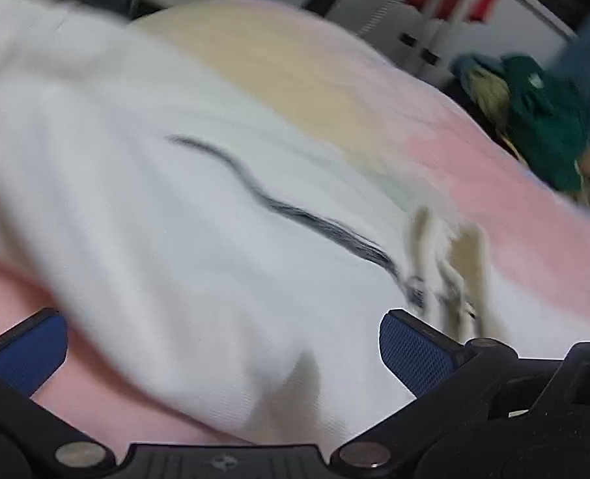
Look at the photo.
Input: How far away does the pastel bedspread at column 383, row 109 sit from the point where this was shot (inches)?
Output: 20.3
Input: How far away does the spot at pixel column 107, row 151 sit from the point where this was shot (inches)?
Output: 8.0
Input: How far away does the spot at pixel column 221, row 362 sit from the point where this was shot (inches)?
Output: 7.5
Input: How far away does the spot at pixel column 243, row 79 sit from the point where this was shot (inches)?
Output: 16.6
Input: How far away does the spot at pixel column 49, row 219 sit from the point where this was shot (inches)?
Output: 6.6
